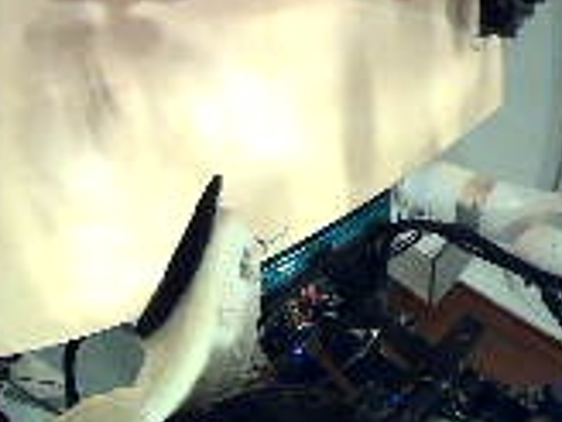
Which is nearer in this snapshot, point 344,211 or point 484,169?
point 344,211

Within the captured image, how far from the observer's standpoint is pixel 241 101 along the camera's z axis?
223 mm

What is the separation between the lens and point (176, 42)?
17.3 centimetres

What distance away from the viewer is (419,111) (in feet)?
1.125

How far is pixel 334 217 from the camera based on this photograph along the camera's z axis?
350mm

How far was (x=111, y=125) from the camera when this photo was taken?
7.19 inches

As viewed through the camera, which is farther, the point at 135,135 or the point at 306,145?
the point at 306,145

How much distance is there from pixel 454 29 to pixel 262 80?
0.366 m

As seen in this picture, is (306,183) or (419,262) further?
(419,262)

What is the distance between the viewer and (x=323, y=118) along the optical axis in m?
0.272

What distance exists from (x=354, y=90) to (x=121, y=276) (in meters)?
0.331

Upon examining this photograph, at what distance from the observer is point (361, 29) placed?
239mm

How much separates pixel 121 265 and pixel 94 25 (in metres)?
0.225

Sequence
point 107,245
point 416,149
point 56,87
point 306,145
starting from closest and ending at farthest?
1. point 56,87
2. point 107,245
3. point 306,145
4. point 416,149

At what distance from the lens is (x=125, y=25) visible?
14.9cm

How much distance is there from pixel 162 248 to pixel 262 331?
11.59 inches

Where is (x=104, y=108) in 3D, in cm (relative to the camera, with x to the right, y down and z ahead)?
(-14.6, -7.5, 17.4)

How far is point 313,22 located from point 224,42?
9.8 centimetres

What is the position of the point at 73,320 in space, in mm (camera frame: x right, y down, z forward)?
(-236, 146, 249)

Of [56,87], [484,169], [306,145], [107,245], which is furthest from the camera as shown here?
[484,169]

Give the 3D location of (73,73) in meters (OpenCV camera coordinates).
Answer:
(-0.167, -0.096, 0.149)

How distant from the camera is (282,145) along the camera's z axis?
0.264 metres

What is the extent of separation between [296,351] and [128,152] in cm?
64.2
